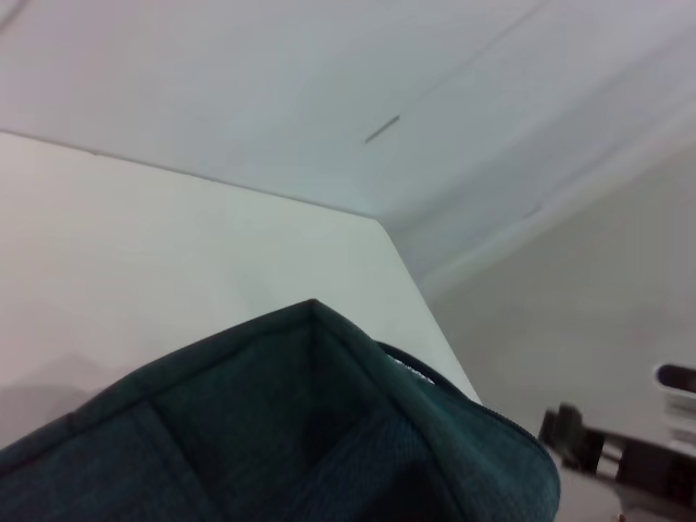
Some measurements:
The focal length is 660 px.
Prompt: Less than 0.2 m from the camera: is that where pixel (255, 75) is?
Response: No

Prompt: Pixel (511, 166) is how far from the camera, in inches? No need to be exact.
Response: 38 in from the camera.

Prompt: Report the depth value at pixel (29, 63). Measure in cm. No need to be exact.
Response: It's roughly 37 cm from the lens.

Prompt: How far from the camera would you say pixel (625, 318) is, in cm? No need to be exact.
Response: It's about 148 cm away.

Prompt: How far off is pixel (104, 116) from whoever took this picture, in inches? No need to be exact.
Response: Roughly 17 in from the viewpoint.

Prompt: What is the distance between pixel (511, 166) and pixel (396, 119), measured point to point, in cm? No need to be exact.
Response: It's about 37 cm.

